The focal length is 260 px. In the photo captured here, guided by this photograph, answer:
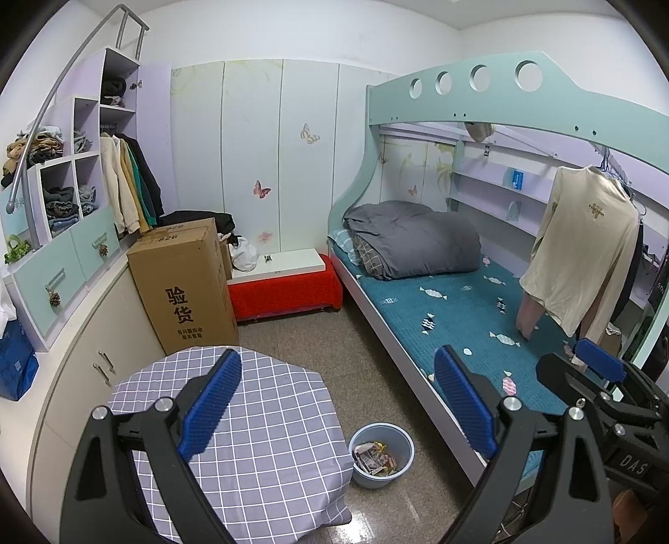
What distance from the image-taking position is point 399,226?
5.278ft

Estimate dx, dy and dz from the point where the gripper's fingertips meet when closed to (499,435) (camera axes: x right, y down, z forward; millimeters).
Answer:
(51, 14, -73)

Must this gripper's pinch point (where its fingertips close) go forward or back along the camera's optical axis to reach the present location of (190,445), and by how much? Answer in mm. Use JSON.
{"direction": "back", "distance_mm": 68}

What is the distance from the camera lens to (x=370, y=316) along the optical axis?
1.400 meters

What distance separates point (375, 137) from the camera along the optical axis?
5.489ft

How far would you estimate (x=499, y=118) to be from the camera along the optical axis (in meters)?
0.643

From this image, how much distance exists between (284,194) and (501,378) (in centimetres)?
171.3

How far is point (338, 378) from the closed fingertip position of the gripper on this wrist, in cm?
136.6

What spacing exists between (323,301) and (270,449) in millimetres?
1437

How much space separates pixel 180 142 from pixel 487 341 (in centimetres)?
213.9

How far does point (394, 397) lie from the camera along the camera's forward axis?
126.7 cm

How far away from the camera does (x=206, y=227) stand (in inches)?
45.34

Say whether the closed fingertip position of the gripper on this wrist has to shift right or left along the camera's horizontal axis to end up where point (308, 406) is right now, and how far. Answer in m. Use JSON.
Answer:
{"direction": "left", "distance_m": 0.060}

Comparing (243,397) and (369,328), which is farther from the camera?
(369,328)

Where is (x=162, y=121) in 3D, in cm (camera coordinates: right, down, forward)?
(-112.2, -101.8, 113.0)

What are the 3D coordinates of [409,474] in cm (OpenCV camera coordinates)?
(32.4, 87.0, 87.0)

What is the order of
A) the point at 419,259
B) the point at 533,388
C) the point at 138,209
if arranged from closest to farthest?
the point at 533,388 < the point at 138,209 < the point at 419,259

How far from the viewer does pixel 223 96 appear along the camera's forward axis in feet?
4.092

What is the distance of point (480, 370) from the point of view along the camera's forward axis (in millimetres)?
889

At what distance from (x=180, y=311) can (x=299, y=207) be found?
1.102 meters

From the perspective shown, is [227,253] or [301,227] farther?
[301,227]

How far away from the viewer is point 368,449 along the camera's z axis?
2.865ft

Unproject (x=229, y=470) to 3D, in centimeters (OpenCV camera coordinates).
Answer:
(-20.1, 35.6, 34.9)

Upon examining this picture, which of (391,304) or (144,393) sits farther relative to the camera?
(391,304)

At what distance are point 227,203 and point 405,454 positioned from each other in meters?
1.792

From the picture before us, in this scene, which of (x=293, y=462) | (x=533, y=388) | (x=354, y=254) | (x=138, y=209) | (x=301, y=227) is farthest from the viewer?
(x=301, y=227)

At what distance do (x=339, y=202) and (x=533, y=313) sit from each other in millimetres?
1489
